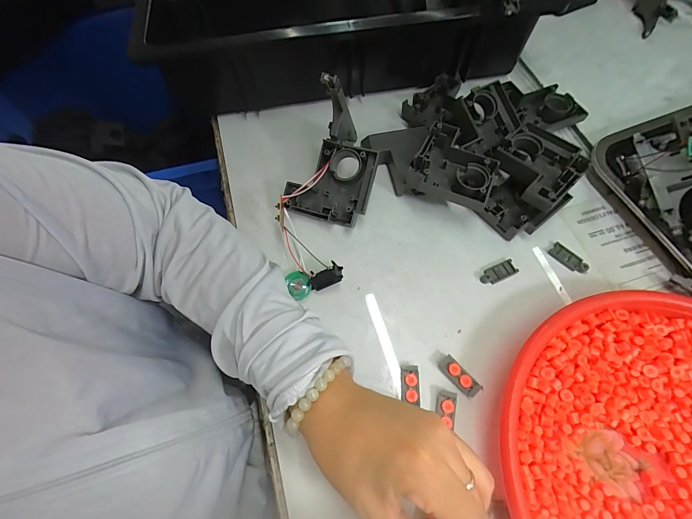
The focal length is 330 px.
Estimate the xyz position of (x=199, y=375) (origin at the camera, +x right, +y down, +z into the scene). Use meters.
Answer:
(-0.121, 0.096, 0.274)

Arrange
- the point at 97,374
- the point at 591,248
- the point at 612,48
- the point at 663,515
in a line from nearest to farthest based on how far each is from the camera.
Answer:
the point at 97,374, the point at 663,515, the point at 591,248, the point at 612,48

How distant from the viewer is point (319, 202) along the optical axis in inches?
13.73

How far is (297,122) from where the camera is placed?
1.345 ft

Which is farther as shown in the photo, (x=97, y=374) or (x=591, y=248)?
(x=591, y=248)

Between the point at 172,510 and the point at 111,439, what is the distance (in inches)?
2.14

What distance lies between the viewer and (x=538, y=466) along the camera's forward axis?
0.23 m

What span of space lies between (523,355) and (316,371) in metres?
0.16

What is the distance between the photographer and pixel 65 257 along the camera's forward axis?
209 millimetres

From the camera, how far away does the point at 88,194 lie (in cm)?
21.4

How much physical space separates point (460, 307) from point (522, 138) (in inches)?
7.26

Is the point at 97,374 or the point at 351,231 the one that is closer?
the point at 97,374

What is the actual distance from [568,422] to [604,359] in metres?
0.06

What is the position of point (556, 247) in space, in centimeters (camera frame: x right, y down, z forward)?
(20.4, -1.2, 32.2)

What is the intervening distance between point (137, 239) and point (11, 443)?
0.434 ft

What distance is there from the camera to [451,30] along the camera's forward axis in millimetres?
364

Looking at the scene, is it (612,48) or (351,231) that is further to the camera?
(612,48)

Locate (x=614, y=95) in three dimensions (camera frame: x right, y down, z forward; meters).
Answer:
(0.338, -0.206, 0.417)

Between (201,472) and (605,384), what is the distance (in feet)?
0.96

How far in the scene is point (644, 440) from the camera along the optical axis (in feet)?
0.80

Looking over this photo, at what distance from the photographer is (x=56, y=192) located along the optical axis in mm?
199

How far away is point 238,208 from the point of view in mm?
358

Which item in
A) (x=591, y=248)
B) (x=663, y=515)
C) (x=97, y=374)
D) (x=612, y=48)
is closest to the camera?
(x=97, y=374)
